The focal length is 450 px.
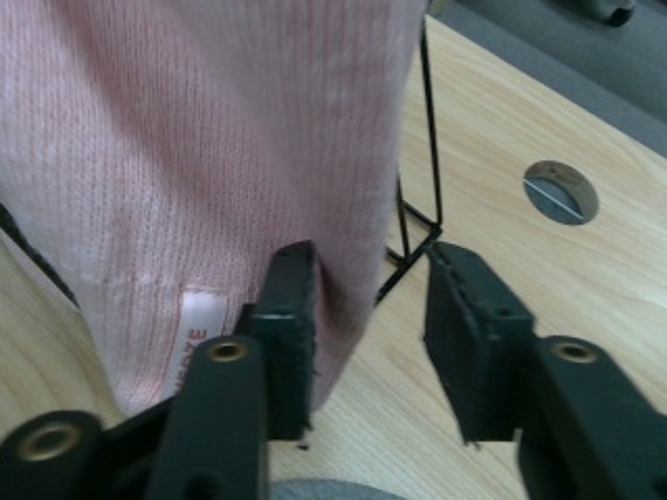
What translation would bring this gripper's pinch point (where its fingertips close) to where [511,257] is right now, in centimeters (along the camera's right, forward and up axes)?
(9.1, 14.2, 0.2)

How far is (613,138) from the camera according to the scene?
314 millimetres

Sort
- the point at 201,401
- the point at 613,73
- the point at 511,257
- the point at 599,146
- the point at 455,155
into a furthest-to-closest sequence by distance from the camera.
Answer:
the point at 613,73 > the point at 599,146 > the point at 455,155 > the point at 511,257 > the point at 201,401

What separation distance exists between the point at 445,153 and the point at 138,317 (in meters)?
0.22

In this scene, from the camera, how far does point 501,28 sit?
1.37m

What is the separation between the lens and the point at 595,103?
125.8 centimetres

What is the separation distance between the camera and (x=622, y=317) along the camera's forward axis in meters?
0.24

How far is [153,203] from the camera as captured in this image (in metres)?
0.10

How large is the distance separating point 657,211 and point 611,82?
1.28 metres

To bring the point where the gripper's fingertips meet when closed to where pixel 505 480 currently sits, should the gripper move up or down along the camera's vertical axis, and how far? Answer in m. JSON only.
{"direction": "down", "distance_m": 0.094}

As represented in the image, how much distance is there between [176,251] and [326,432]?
0.12 m

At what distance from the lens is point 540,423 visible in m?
0.07

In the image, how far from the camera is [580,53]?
1.36 meters

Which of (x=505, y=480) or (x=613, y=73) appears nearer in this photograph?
(x=505, y=480)

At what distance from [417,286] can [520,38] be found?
1.40 m

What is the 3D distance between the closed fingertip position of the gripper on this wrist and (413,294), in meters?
0.13

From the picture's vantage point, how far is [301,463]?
18.8cm

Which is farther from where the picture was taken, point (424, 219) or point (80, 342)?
point (424, 219)

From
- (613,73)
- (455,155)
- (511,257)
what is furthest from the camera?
(613,73)

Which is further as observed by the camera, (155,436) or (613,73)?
(613,73)

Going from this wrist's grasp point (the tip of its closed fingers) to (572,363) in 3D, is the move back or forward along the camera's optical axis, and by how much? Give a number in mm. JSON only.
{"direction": "back", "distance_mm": 48}

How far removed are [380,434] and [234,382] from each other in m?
0.15

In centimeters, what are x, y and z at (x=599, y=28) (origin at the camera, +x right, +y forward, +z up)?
(85.1, 144.0, 71.1)

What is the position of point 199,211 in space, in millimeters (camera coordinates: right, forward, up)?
(-31, 103, 9)

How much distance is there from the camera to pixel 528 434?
0.07 metres

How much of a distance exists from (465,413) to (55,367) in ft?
0.60

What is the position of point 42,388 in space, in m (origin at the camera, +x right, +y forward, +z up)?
(-0.121, 0.187, -0.058)
